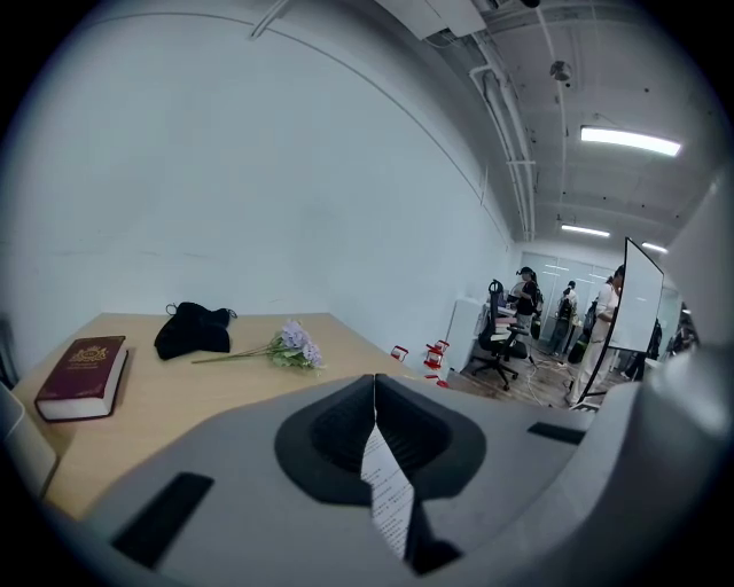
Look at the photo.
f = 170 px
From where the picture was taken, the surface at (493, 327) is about 172.7 centimeters away.
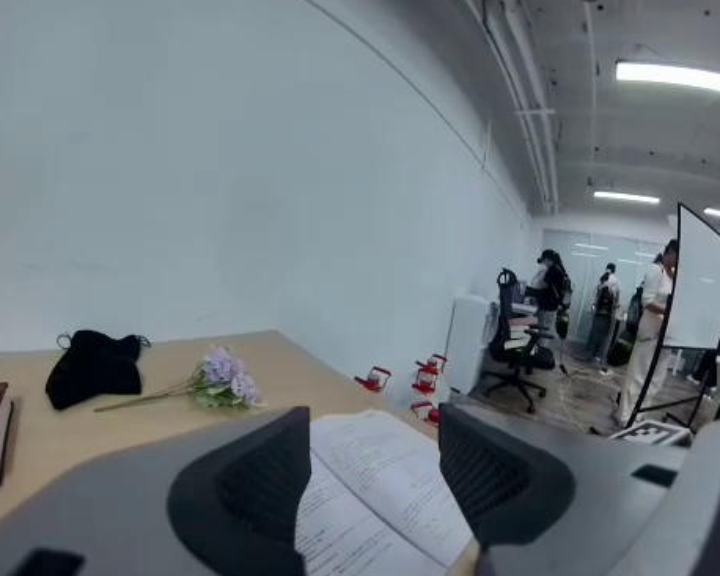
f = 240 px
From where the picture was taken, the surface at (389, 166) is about 112.8 centimeters away.
